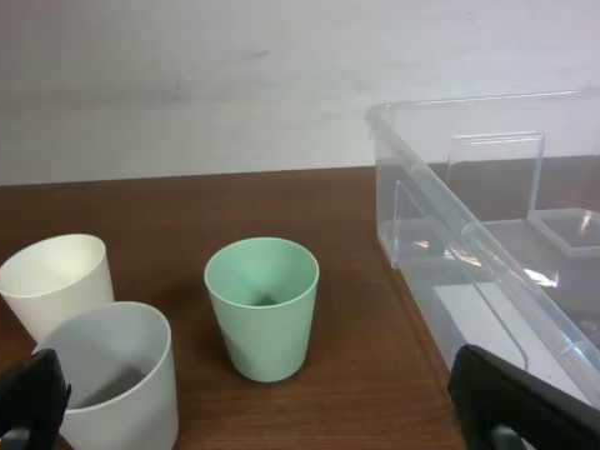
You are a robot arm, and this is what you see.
Still short of the green cup at (263, 270) after the jaws advance 0.08 meters straight ahead? Return a boolean. true
